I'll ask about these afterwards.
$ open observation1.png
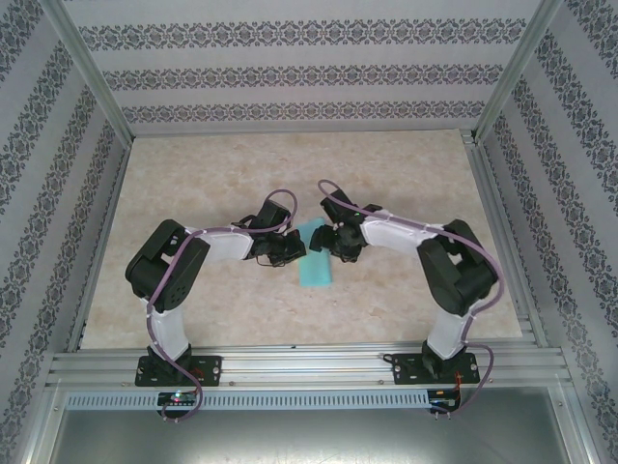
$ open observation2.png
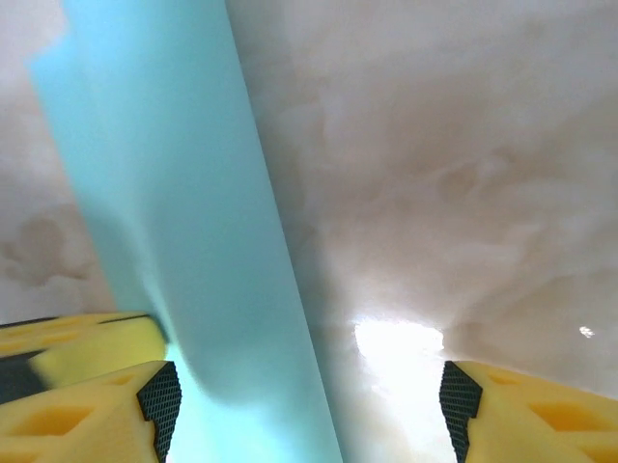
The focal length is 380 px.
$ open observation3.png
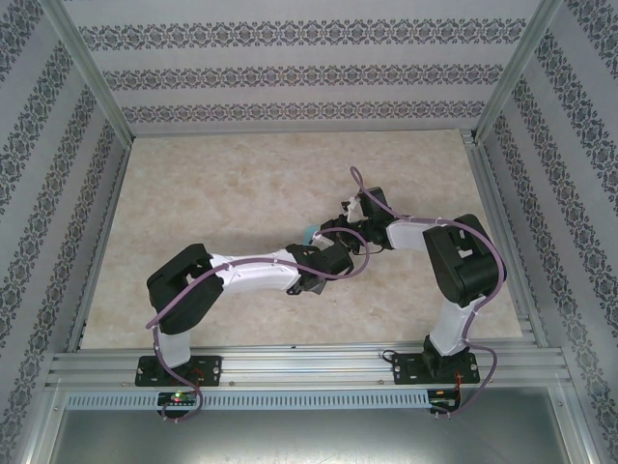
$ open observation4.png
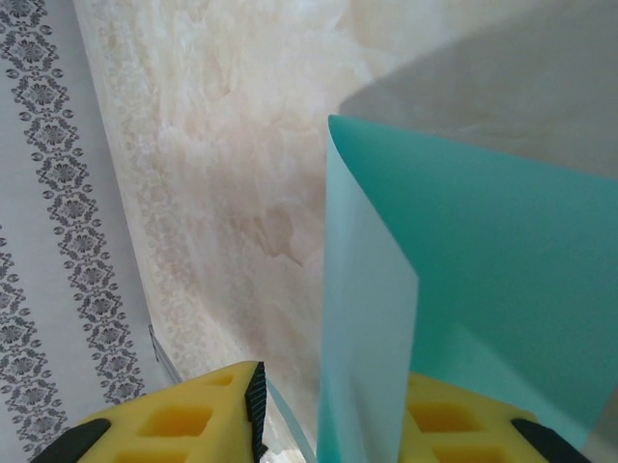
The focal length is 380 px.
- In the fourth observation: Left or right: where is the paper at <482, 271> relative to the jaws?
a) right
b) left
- a)
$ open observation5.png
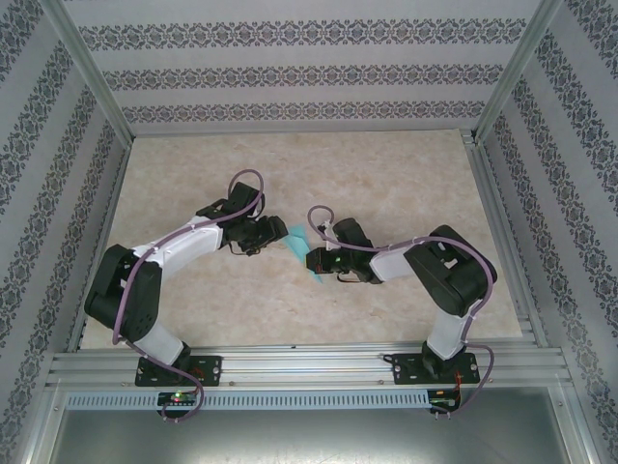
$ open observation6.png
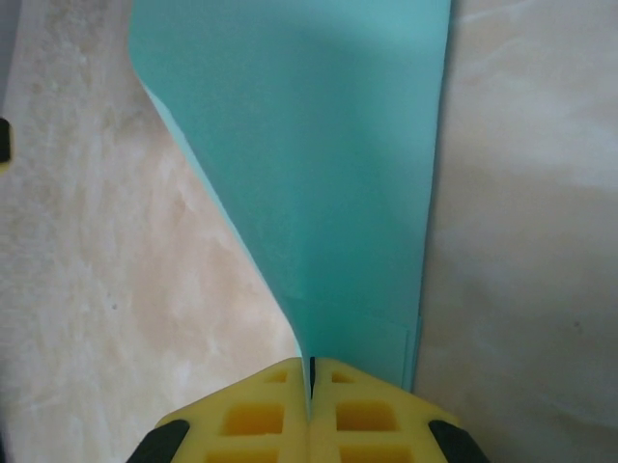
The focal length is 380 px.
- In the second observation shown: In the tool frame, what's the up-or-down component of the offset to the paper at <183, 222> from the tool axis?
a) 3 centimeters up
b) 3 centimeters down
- a)
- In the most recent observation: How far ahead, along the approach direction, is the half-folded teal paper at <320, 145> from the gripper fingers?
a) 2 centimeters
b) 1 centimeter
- a)
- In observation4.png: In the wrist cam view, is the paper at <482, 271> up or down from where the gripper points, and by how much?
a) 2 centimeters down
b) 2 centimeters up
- b)
